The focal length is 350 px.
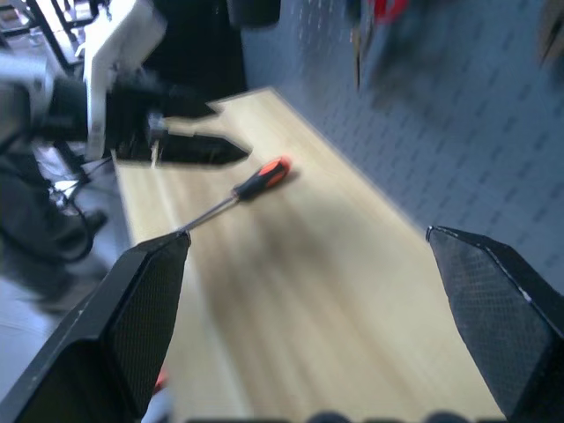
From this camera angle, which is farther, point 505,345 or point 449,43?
point 449,43

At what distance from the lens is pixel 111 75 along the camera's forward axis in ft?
0.741

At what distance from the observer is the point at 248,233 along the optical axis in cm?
38.8

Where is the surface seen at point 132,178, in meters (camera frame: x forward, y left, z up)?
(0.473, 0.198, 0.046)

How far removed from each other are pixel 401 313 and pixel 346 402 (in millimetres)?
90

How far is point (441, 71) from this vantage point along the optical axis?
0.257 m

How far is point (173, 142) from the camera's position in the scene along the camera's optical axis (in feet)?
0.833

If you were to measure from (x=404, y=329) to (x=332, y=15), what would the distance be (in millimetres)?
313

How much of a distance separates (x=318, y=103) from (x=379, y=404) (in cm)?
35.4

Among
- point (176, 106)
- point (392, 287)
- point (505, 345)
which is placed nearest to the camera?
point (505, 345)

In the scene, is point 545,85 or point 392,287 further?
point 392,287

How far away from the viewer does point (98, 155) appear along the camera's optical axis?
249mm

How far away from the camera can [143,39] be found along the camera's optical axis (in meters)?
0.223

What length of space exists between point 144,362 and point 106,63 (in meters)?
0.210

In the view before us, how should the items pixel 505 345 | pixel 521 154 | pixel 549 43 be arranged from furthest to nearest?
pixel 521 154, pixel 549 43, pixel 505 345

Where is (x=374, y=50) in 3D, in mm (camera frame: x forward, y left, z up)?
(317, -88, 148)

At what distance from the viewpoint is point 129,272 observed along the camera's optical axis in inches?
2.84

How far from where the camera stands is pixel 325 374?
10.95 inches

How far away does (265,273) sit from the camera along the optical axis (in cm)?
34.9

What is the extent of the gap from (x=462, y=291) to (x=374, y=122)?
30.1 cm

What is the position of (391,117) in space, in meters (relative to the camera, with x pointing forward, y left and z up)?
(0.330, -0.108, 0.090)

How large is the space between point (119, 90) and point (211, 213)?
20.0 centimetres
